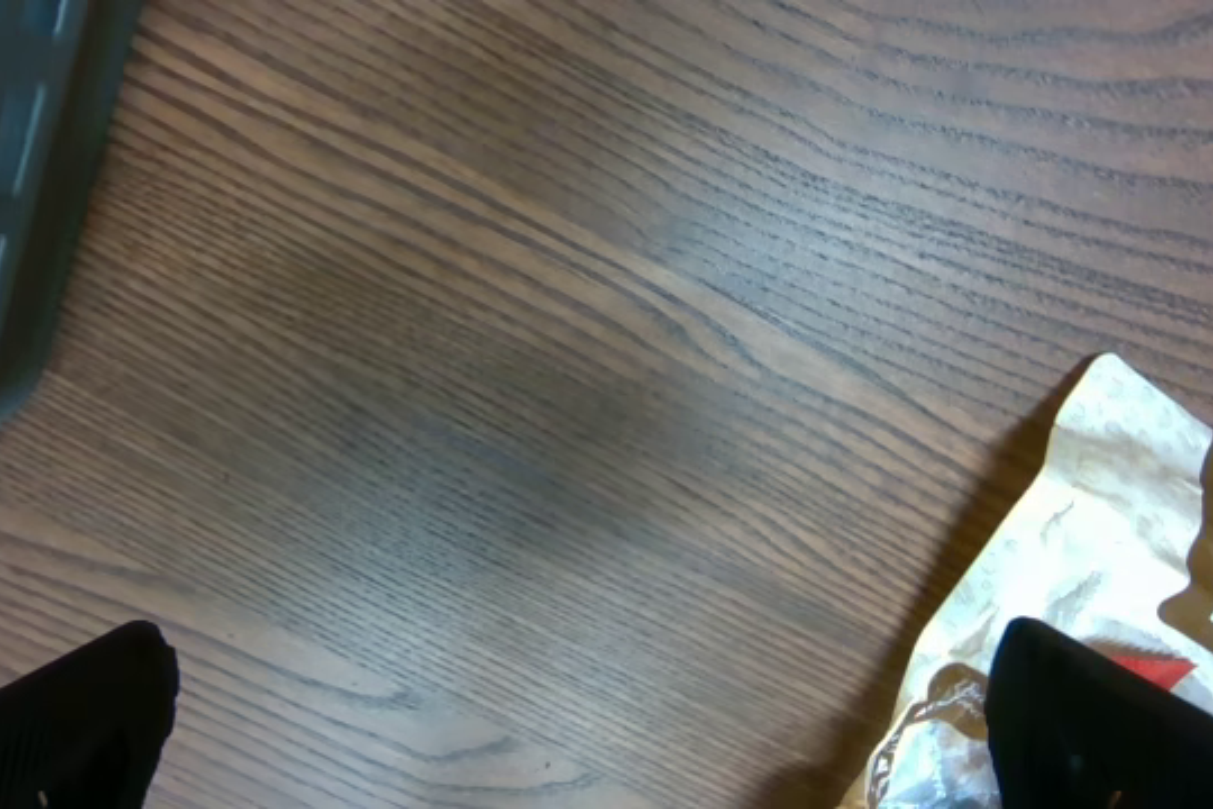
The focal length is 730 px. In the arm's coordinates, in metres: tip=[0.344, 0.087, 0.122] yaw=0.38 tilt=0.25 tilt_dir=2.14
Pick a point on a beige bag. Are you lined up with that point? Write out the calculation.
Beige bag: at (1126, 553)
Spot straight below the gripper: (575, 432)
Error right in the image: about 0.147 m
Error up in the image: about -0.022 m
Image right, in the arm's axes = (cos(yaw), sin(yaw)) = (cos(0.38), sin(0.38)) = (0.929, 0.371)
Image up, in the arm's axes = (-sin(yaw), cos(yaw)) = (-0.371, 0.929)
Move = error right * image right + error up * image up = 0.147 * (0.929, 0.371) + (-0.022) * (-0.371, 0.929) = (0.145, 0.034) m
Target = tip + move = (0.344, 0.087) + (0.145, 0.034) = (0.489, 0.121) m
Length of the move = sqrt(0.145^2 + 0.034^2) = 0.149 m
Lined up (within 0.02 m)? 0.149 >= 0.02, so no
